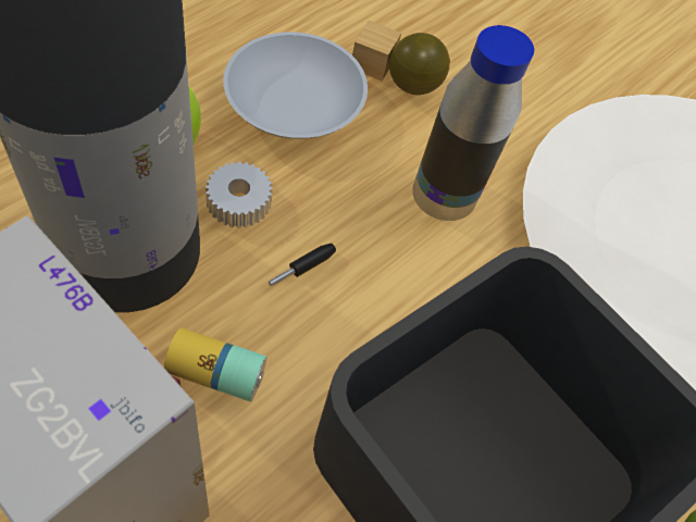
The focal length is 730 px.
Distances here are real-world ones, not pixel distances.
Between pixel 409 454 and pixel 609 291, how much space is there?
0.166 meters

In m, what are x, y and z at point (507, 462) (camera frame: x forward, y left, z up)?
(0.399, -0.085, -0.108)

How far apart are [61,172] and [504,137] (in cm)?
24.1

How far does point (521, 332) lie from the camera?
1.384 ft

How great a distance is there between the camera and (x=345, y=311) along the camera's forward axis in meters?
0.437

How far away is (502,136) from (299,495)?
225mm

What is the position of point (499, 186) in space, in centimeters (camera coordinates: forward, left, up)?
(50.2, -10.3, 5.1)

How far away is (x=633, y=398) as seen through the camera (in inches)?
14.64

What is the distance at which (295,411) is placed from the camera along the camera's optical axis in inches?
15.75

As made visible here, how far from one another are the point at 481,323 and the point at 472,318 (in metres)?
0.022

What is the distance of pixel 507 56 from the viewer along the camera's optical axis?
0.379 m

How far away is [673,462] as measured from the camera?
364 millimetres

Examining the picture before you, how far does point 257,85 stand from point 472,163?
0.574 feet

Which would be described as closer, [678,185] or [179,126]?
[179,126]

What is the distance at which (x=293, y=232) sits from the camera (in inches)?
18.15

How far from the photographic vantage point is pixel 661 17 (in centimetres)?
61.8

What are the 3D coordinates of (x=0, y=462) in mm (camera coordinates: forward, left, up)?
(209, 102, -59)

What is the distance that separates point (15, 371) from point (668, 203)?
434 millimetres

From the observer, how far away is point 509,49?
0.382 m
